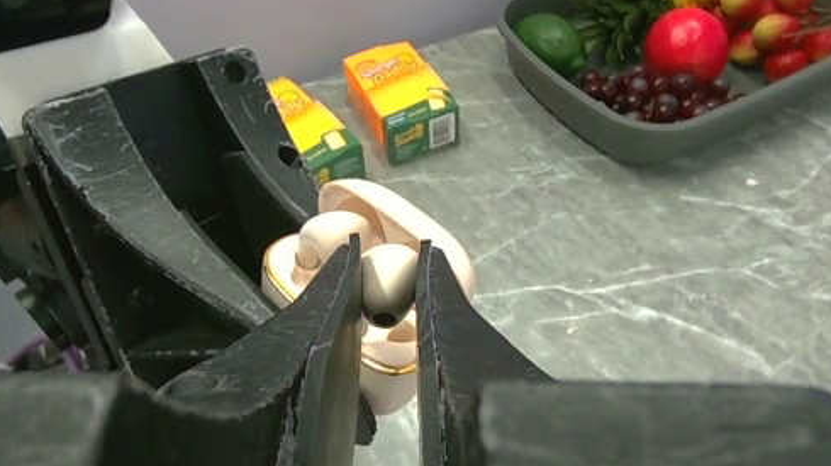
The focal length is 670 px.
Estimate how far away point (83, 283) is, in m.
0.195
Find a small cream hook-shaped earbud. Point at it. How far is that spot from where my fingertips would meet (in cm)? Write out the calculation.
Where the fingertips would meet: pixel (390, 263), depth ≈ 14.9 cm
Small cream hook-shaped earbud: pixel (324, 231), depth ≈ 17.2 cm
Ahead = object depth - fingertip depth = 17.2 - 14.9 = 2.3 cm
Right of the fingertips ≈ -1.8 cm
Down from the fingertips ≈ -0.5 cm
Straight-line distance = sqrt(ahead^2 + right^2 + down^2) = sqrt(2.3^2 + (-1.8)^2 + (-0.5)^2) = 3.0 cm
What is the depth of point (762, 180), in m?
0.587
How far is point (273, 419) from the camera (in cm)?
5.6
